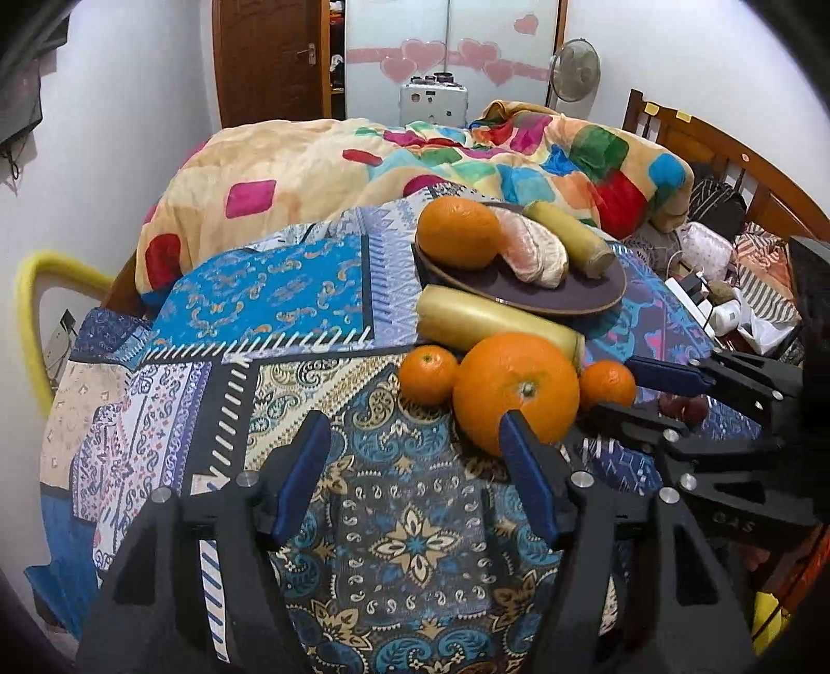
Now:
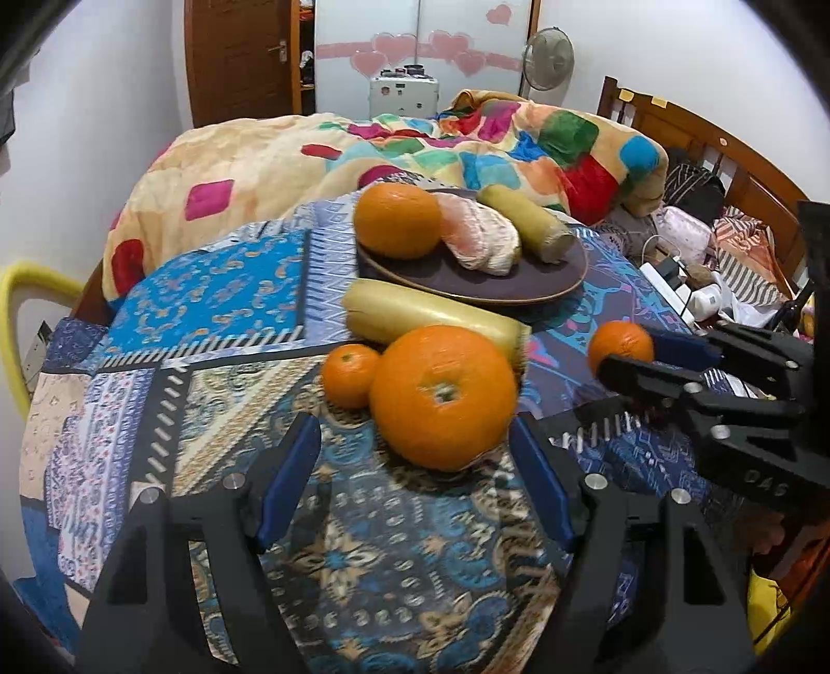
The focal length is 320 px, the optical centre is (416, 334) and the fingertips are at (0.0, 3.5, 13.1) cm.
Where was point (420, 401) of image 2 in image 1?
[506, 397]
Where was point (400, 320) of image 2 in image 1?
[472, 326]
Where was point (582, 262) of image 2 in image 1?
[621, 278]
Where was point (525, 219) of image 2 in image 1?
[571, 236]
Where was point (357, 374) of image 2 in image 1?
[437, 373]
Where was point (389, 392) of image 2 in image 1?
[475, 390]
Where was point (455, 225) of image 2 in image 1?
[510, 239]
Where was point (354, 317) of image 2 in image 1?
[429, 322]
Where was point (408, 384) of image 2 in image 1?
[493, 383]
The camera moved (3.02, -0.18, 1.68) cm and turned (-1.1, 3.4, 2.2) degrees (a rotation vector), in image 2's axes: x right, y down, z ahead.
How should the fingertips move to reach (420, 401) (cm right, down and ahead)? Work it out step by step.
Same point in image 1: (506, 397)
Lens distortion: small
With the camera's turn undone = (506, 397) rotated by (1.1, -3.4, -2.2) degrees = (488, 387)
Disparity in x = 488 - 420 = 68 px
Pixels from centre = 488 - 416 = 72 px
Depth = (focal length · move right - pixels from centre · move ahead) / disparity = (320 · 3.02 - 72 · 1.68) / 68 = (966.4 - 120.96) / 68 = 845.44 / 68 = 12.4 cm
Right of the camera = (x - centre x) · depth / focal length = (420 - 416) · 12.4 / 320 = 0.2 cm
Down from the camera = (y - centre y) · depth / focal length = (401 - 334) · 12.4 / 320 = 2.6 cm
Offset = (right, down, depth) - fingertips = (0.2, 2.6, 12.4) - (0.0, 3.5, 13.1) = (0.2, -0.9, -0.7) cm
Would the fingertips close on that exact spot? yes
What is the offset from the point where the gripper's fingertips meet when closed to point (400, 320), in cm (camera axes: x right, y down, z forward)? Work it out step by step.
Same point in image 1: (472, 326)
Lens distortion: small
With the camera's turn undone = (472, 326) rotated by (1.1, -3.4, -2.2) degrees = (452, 318)
Disparity in x = 452 - 400 = 52 px
Pixels from centre = 452 - 416 = 36 px
Depth = (focal length · move right - pixels from centre · move ahead) / disparity = (320 · 3.02 - 36 · 1.68) / 52 = (966.4 - 60.48) / 52 = 905.92 / 52 = 17.4 cm
Right of the camera = (x - centre x) · depth / focal length = (400 - 416) · 17.4 / 320 = -0.9 cm
Down from the camera = (y - centre y) · depth / focal length = (320 - 334) · 17.4 / 320 = -0.8 cm
Offset = (right, down, depth) - fingertips = (-0.9, -0.8, 17.4) - (0.0, 3.5, 13.1) = (-0.9, -4.3, 4.3) cm
Would the fingertips close on that exact spot? no
